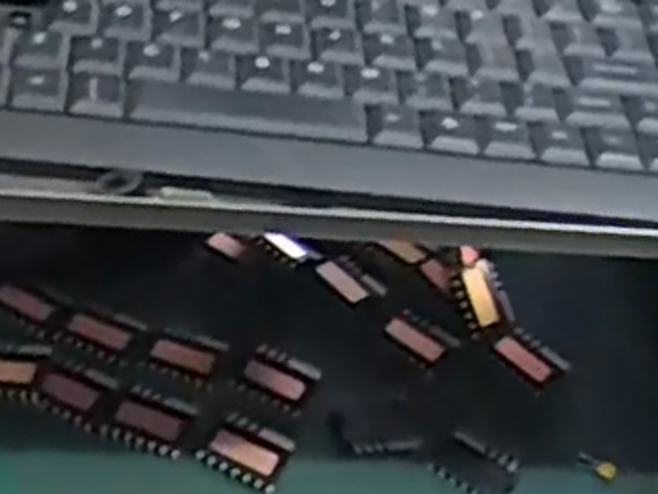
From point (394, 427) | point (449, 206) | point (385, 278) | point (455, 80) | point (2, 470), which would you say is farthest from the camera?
point (385, 278)

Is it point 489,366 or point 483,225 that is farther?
point 489,366

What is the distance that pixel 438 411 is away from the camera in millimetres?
507

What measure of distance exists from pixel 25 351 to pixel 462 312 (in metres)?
0.194

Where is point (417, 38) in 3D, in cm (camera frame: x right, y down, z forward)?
(3.1, -7.2, 41.2)

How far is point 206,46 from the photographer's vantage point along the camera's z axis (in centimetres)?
39.1

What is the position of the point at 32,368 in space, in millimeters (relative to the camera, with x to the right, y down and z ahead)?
(-119, 49, 471)

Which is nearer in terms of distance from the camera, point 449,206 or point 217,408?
point 449,206

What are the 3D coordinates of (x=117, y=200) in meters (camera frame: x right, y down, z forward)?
(-0.061, -0.013, 0.340)

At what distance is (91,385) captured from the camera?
47.7 centimetres

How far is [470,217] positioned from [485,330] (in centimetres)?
18.7

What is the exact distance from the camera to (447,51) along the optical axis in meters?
0.409

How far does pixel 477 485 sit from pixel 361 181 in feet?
0.578

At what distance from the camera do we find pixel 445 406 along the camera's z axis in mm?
509

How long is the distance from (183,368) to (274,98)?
154 mm

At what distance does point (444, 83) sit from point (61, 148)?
5.13 inches

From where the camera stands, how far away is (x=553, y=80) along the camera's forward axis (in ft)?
1.352

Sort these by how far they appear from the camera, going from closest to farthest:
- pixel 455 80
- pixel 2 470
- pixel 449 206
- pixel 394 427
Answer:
pixel 449 206 < pixel 455 80 < pixel 2 470 < pixel 394 427

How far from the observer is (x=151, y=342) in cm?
49.6

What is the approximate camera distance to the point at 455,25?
42.1 cm

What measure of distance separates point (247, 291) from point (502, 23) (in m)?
0.171

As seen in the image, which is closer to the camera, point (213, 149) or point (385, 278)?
point (213, 149)

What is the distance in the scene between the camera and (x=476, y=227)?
1.180 feet
